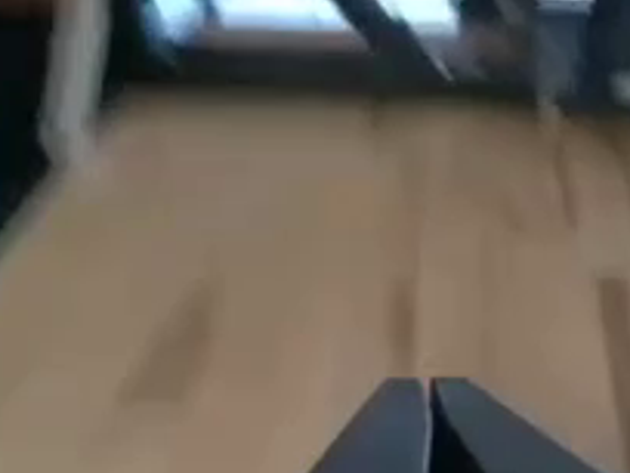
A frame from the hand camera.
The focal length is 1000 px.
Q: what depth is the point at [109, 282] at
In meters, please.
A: Its depth is about 0.508 m.
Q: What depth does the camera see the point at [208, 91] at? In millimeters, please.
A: Looks like 721 mm.
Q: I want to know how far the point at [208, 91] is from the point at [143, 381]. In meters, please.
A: Just about 0.330 m.
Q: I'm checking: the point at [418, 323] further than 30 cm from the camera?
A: yes
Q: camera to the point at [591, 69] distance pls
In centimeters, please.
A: The depth is 69.5 cm.
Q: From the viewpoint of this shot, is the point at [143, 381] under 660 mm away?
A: yes
